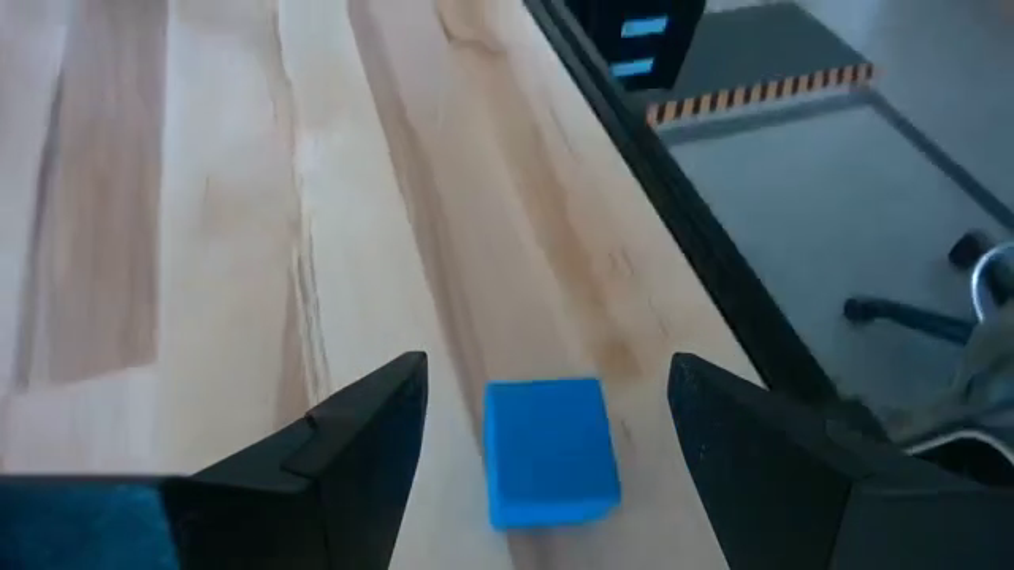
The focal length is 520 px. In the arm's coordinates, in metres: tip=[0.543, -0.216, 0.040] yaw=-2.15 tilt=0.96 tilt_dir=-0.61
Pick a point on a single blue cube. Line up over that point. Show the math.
Single blue cube: at (548, 452)
Going straight down, the gripper lands at: (549, 410)
Offset right in the picture ≈ -0.001 m
Offset up in the picture ≈ -0.010 m
Picture right, in the arm's axes = (cos(yaw), sin(yaw)) = (cos(-2.15), sin(-2.15)) = (-0.547, -0.837)
Picture up, in the arm's axes = (-sin(yaw), cos(yaw)) = (0.837, -0.547)
Move = offset right × picture right + offset up × picture up = -0.001 × (-0.547, -0.837) + (-0.010) × (0.837, -0.547) = (-0.008, 0.006) m
New position = tip + move = (0.543, -0.216) + (-0.008, 0.006) = (0.535, -0.210) m
Distance to move = √((-0.008)² + 0.006²) = 0.010 m
Already lined up (within 0.02 m)? 0.010 < 0.02, so yes
